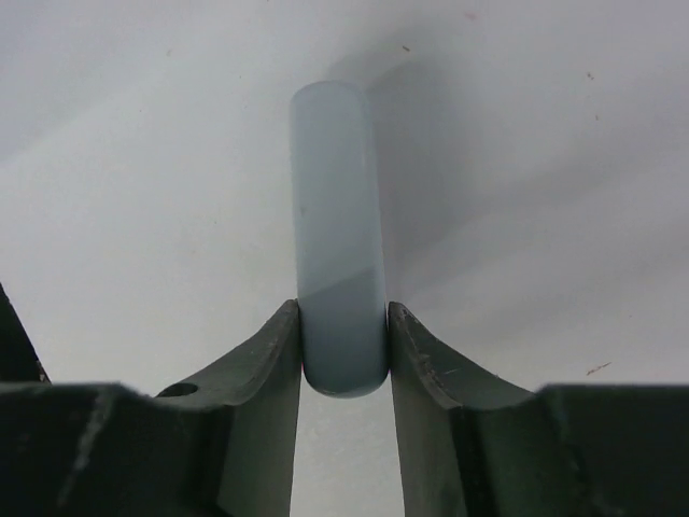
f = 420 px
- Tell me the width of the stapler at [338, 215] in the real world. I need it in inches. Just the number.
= 1.1
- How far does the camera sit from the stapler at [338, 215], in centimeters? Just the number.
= 13.5
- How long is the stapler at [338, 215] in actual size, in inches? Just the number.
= 4.0
